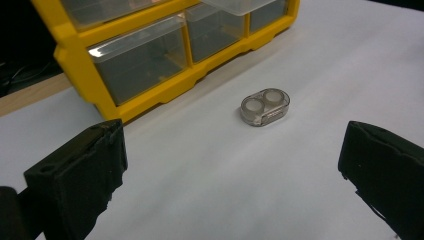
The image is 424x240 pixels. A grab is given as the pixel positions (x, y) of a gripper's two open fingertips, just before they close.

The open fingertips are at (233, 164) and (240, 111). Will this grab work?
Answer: No

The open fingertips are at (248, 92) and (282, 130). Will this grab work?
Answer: Yes

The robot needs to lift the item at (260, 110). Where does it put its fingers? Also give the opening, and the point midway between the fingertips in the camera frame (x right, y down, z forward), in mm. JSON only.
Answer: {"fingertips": [[251, 91], [280, 131]], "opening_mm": 79, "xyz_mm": [67, -14, 279]}

